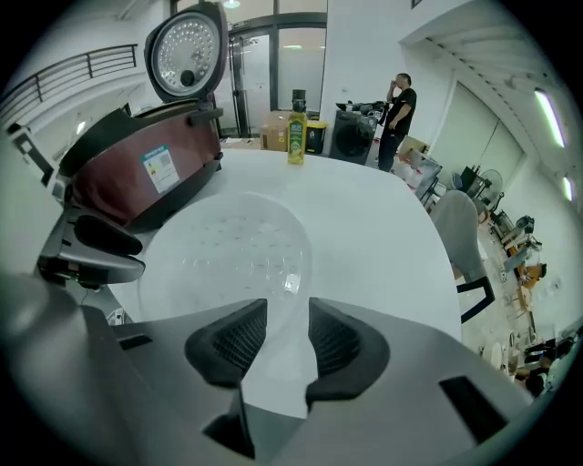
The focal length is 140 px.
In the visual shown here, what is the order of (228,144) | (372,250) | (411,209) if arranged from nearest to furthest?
(372,250)
(411,209)
(228,144)

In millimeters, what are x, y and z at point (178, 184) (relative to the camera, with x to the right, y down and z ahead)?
(-183, -76, 186)

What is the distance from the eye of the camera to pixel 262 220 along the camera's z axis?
17.2 centimetres

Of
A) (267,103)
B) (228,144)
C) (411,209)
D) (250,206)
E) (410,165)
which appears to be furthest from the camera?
(228,144)

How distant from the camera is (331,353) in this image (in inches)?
2.69

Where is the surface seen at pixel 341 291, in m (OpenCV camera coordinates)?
(0.067, 0.078, 0.161)

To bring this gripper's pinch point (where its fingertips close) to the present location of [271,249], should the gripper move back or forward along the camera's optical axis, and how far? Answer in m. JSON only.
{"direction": "forward", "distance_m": 0.051}

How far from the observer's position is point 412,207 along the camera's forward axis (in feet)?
0.94

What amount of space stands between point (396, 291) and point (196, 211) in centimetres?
31.1

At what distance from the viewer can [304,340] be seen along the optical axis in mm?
124

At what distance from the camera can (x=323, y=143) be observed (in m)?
2.31

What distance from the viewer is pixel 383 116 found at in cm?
134.0

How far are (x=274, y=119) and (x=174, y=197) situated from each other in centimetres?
273.1

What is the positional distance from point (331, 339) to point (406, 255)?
22.0 centimetres

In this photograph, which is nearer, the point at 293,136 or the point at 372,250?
the point at 372,250

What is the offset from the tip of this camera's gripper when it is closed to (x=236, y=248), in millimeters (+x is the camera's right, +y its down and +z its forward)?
(-59, -31, 61)

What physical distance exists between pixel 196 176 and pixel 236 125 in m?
3.64

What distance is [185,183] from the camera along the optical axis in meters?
0.20

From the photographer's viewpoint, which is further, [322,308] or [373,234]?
[373,234]

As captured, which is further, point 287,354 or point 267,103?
point 267,103

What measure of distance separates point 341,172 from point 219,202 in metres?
0.34

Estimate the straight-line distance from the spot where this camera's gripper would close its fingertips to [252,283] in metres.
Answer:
0.05

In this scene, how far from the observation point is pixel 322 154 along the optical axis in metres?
2.40

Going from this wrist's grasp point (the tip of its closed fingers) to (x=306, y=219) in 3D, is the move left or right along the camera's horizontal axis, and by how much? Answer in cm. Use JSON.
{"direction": "right", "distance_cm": 3.9}

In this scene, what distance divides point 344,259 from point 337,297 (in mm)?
57

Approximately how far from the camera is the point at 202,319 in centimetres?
6.1

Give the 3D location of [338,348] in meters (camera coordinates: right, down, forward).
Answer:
(0.029, 0.069, 0.063)
